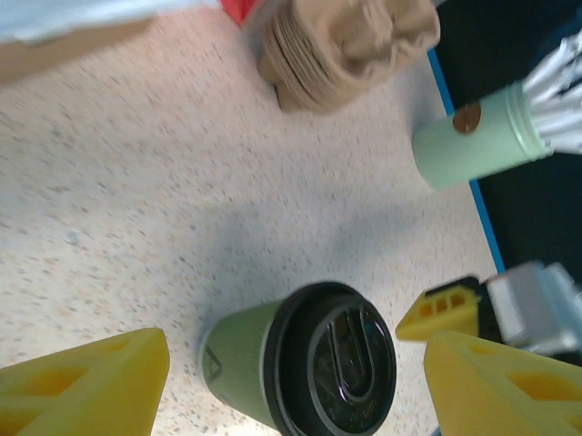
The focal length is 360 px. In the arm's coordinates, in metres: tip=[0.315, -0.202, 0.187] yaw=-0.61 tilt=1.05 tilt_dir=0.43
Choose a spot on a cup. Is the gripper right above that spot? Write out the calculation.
Cup: at (304, 362)
Going straight down, the gripper lands at: (110, 349)
Offset right in the image ≈ 0.054 m
Offset up in the image ≈ -0.005 m
Image right, in the arm's axes = (cos(yaw), sin(yaw)) = (cos(-0.61), sin(-0.61)) = (0.820, -0.573)
Image up, in the arm's axes = (-sin(yaw), cos(yaw)) = (0.573, 0.820)
Move = offset right × image right + offset up × image up = 0.054 × (0.820, -0.573) + (-0.005) × (0.573, 0.820) = (0.041, -0.035) m
Target = tip + move = (0.315, -0.202) + (0.041, -0.035) = (0.356, -0.237) m
Distance to move = √(0.041² + (-0.035)²) = 0.054 m
Lined up (within 0.02 m)? 0.054 ≥ 0.02, so no
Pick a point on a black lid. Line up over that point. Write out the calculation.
Black lid: at (338, 358)
Going straight down, the gripper lands at: (110, 349)
Offset right in the image ≈ 0.075 m
Offset up in the image ≈ -0.003 m
Image right, in the arm's axes = (cos(yaw), sin(yaw)) = (cos(-0.61), sin(-0.61)) = (0.820, -0.573)
Image up, in the arm's axes = (-sin(yaw), cos(yaw)) = (0.573, 0.820)
Move = offset right × image right + offset up × image up = 0.075 × (0.820, -0.573) + (-0.003) × (0.573, 0.820) = (0.060, -0.045) m
Target = tip + move = (0.315, -0.202) + (0.060, -0.045) = (0.375, -0.247) m
Distance to move = √(0.060² + (-0.045)²) = 0.075 m
Lined up already (within 0.02 m)? 0.075 ≥ 0.02, so no
